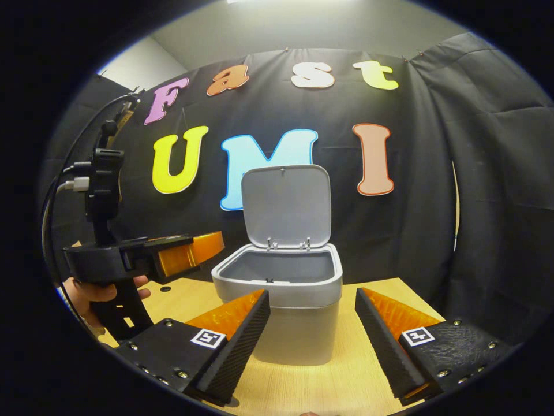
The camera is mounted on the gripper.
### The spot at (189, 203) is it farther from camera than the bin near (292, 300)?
yes

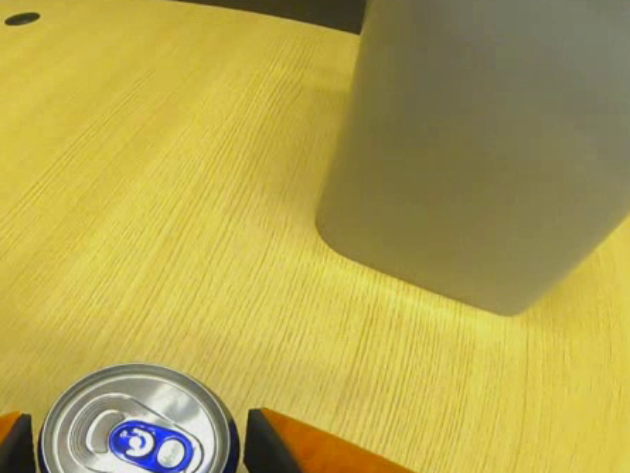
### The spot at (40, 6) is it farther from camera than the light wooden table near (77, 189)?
yes

